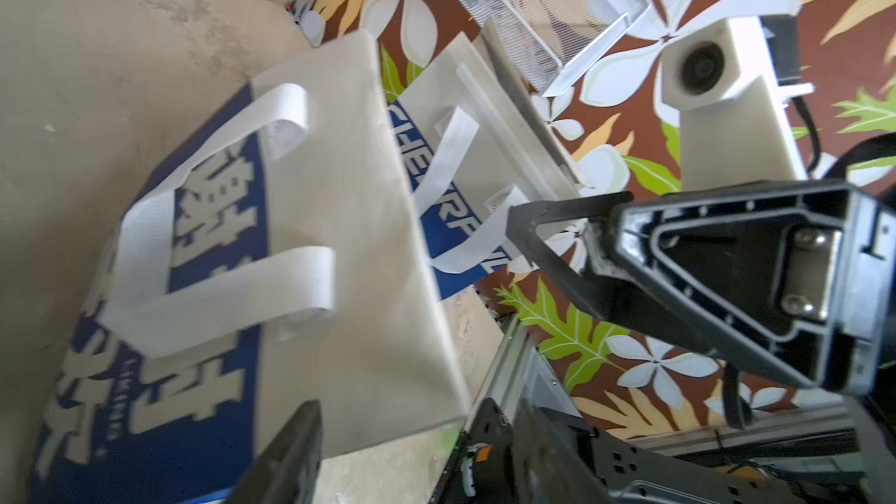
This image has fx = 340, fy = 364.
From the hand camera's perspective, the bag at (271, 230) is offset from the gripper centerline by 2.3 centimetres up.
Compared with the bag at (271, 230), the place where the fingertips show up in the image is lower.
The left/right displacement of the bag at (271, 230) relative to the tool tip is 6.3 centimetres to the left.
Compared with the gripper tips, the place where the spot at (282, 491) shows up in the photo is lower.
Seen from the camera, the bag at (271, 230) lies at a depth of 14.3 centimetres.
